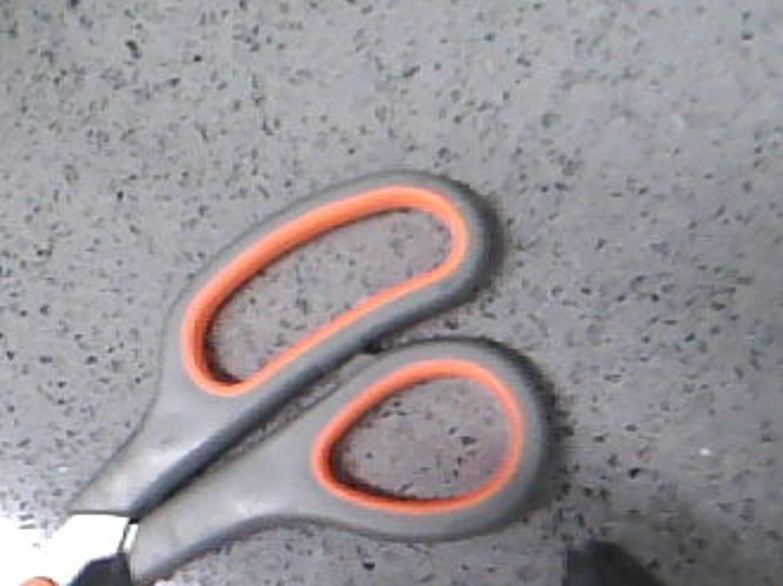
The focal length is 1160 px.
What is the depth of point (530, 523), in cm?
23.8
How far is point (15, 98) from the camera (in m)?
0.261
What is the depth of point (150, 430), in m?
0.237
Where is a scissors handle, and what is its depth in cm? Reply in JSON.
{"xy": [205, 411], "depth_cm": 23.6}
